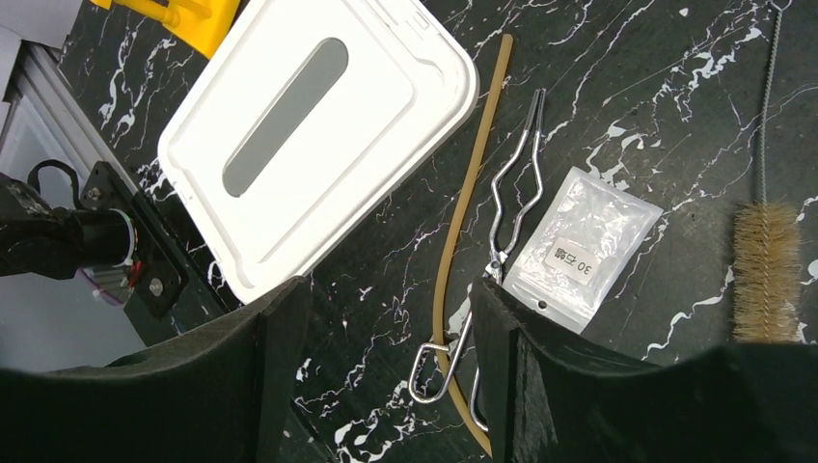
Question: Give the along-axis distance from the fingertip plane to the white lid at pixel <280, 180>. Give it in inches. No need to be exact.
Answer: About 7 in along the axis.

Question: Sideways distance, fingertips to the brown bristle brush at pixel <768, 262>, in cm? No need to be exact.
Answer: Approximately 19 cm to the right.

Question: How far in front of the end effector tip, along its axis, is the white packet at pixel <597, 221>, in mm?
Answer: 91 mm more.

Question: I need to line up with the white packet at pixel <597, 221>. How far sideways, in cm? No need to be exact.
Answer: 13 cm to the right, approximately.

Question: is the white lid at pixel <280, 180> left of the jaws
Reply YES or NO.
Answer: YES

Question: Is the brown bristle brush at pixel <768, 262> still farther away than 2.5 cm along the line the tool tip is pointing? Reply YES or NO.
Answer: YES

